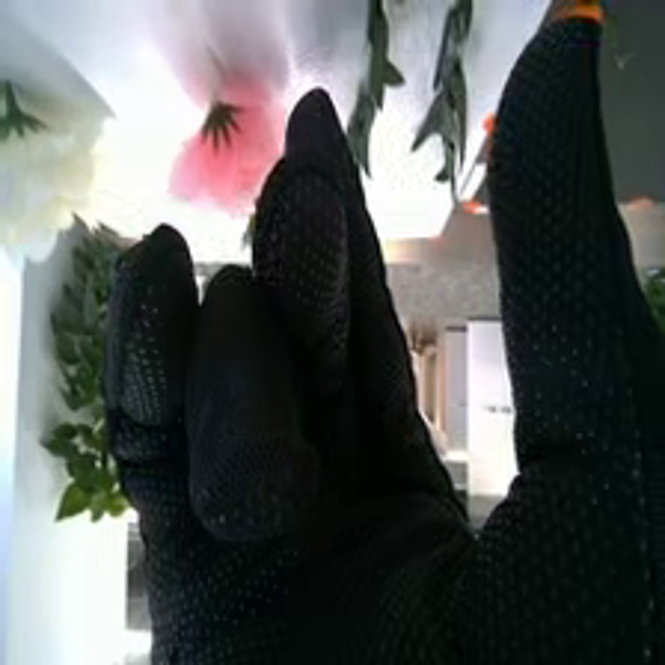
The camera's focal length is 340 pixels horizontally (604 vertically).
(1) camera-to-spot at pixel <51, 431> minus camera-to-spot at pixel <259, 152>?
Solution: 2.29 meters.
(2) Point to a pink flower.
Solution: <224, 149>
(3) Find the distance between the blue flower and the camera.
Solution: No blue flower in view.
